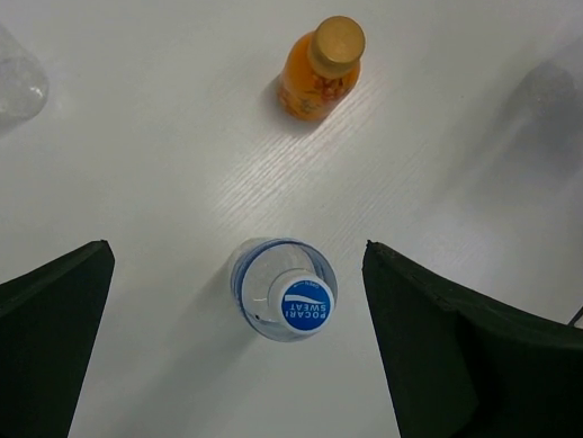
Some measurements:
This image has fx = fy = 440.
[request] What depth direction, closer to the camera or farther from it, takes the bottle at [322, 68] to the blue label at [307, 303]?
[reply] closer
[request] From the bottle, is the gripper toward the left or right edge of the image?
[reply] left
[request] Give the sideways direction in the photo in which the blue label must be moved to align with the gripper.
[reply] left
